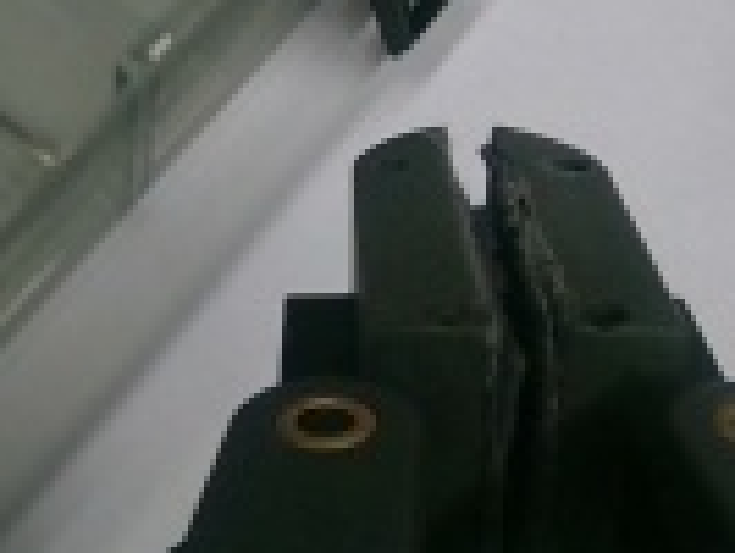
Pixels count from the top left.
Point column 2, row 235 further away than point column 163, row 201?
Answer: No
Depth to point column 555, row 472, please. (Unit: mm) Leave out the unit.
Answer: 78
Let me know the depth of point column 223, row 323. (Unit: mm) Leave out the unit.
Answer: 181
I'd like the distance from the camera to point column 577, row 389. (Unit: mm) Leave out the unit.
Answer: 77
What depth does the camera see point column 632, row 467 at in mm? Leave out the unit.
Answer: 78
